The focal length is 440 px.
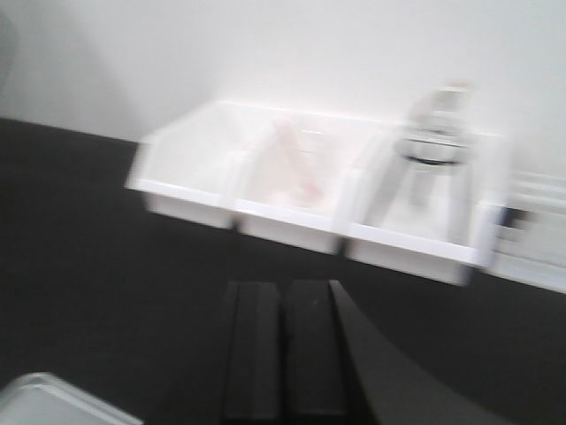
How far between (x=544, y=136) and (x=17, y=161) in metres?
0.899

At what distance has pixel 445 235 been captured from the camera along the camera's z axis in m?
0.602

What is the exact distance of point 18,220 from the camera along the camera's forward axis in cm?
66.9

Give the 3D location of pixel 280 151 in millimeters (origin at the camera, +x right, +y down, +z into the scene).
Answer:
(-3, -70, 657)

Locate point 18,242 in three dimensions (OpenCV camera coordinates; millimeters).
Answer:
(-371, 61, 621)

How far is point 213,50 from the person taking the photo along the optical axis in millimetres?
745

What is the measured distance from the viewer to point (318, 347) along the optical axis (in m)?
0.088

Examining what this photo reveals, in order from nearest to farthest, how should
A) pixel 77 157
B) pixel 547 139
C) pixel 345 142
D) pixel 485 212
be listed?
pixel 485 212 → pixel 547 139 → pixel 345 142 → pixel 77 157

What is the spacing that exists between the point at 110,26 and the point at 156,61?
0.355 feet

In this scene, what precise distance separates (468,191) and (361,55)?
25.0cm

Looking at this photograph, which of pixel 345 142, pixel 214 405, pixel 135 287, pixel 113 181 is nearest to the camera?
pixel 214 405

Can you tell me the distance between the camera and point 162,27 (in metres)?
0.767

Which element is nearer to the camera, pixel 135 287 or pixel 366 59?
pixel 135 287

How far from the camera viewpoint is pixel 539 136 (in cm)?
60.4

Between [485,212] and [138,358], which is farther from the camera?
[485,212]

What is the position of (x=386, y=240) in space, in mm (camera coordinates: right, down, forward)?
(120, 48, 508)

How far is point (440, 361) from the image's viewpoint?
0.431m

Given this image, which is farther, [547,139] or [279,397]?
[547,139]

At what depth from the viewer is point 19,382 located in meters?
0.411

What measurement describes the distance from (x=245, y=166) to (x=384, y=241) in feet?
0.679

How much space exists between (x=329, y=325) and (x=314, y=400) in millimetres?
21

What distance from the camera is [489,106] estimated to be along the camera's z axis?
2.003ft

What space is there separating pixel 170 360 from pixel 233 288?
14.64 inches
